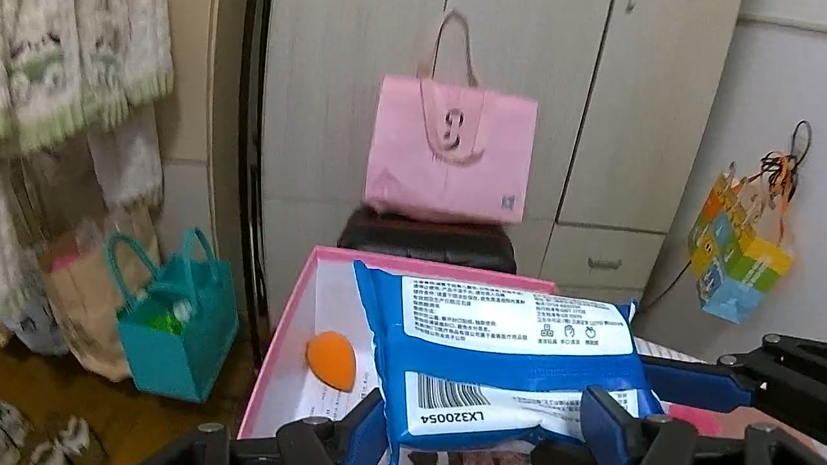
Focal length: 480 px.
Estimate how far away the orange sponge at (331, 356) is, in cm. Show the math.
Actual size ~ 4.8 cm
Endpoints: (331, 330), (331, 387)
Size in the image = 387 - 330 = 57 px
Depth = focal length * actual size / size in the image = 480 * 4.8 / 57 = 40.4 cm
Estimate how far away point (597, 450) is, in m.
0.120
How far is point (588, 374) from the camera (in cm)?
16.2
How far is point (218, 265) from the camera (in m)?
0.960
